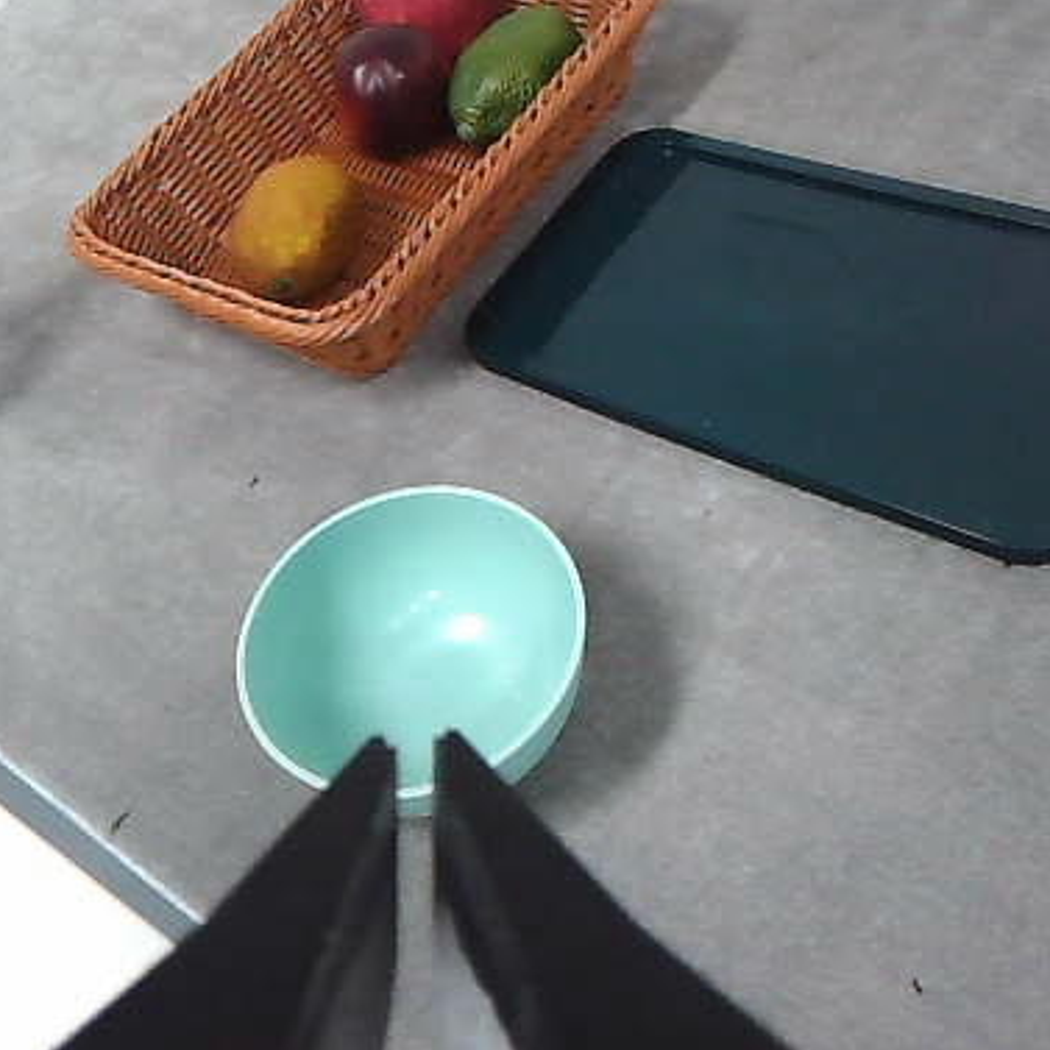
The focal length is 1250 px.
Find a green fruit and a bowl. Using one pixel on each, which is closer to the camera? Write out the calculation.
Green fruit: at (508, 62), depth: about 58.9 cm
Bowl: at (421, 616), depth: about 46.0 cm
Comparison: 46.0 < 58.9
Closer: bowl
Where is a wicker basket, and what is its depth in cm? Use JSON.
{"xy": [149, 226], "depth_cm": 62.5}
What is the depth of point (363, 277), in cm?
59.6
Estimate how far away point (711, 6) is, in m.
0.673
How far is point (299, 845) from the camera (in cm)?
9.8
